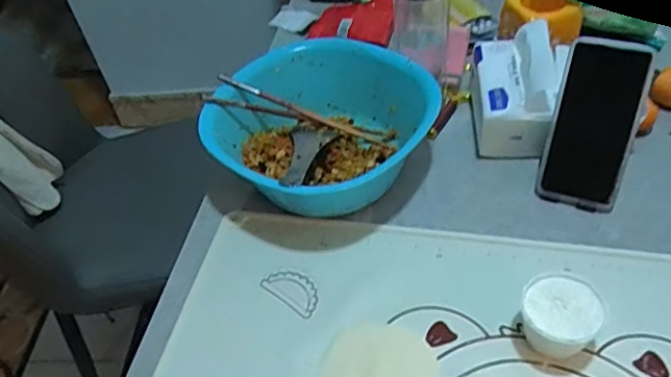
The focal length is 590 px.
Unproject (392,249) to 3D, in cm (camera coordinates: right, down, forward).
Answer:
(6.1, 6.5, 62.9)

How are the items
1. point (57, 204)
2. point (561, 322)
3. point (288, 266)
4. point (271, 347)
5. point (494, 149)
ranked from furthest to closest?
point (57, 204) → point (494, 149) → point (288, 266) → point (271, 347) → point (561, 322)

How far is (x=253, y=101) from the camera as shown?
0.720 meters

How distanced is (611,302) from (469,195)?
19.0 centimetres

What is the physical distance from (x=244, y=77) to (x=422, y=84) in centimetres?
22.1

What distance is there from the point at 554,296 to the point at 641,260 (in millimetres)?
138

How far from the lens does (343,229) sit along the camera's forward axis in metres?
0.657

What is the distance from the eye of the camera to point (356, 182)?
59.3 cm

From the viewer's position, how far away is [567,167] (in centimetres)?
63.9

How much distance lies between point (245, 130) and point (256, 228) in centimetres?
13.8

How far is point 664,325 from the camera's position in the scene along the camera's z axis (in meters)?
0.546

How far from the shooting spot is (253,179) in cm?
62.2

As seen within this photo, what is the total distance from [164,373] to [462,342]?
0.280m

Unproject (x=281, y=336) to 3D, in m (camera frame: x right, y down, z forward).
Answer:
(-0.052, 0.144, 0.569)

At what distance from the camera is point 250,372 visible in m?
0.545

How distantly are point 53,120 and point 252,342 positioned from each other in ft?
2.769

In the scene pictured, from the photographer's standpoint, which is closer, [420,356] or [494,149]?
[420,356]

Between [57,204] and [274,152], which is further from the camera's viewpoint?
[57,204]

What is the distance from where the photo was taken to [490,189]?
68.8 cm

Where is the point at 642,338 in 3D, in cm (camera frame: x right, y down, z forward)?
(27.7, 13.6, 53.1)

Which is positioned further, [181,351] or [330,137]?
[330,137]

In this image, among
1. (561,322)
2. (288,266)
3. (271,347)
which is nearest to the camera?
(561,322)

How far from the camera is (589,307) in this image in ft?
1.669
